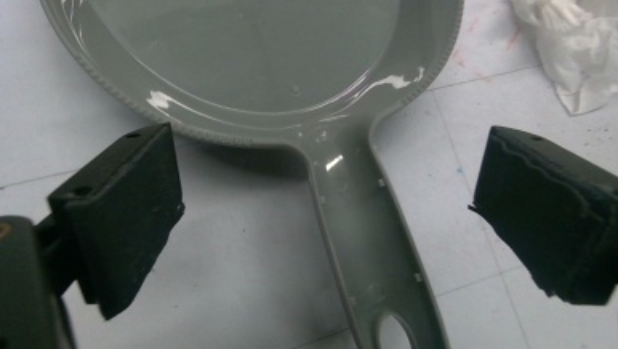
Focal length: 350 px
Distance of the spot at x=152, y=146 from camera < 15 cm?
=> Yes
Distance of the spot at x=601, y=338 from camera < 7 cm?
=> No
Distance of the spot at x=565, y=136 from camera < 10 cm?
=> No
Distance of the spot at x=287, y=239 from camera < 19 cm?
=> Yes
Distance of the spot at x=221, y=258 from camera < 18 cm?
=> Yes
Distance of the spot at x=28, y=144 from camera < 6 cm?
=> No
